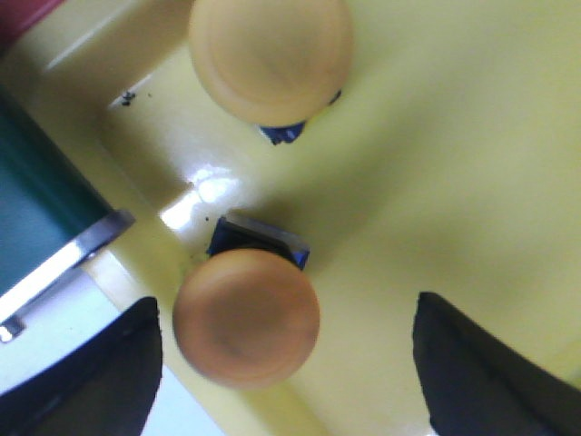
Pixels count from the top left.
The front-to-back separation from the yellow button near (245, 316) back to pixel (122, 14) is 2.9 centimeters.
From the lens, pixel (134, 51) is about 16.1 centimeters away.
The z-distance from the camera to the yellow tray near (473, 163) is 19.0 centimeters.
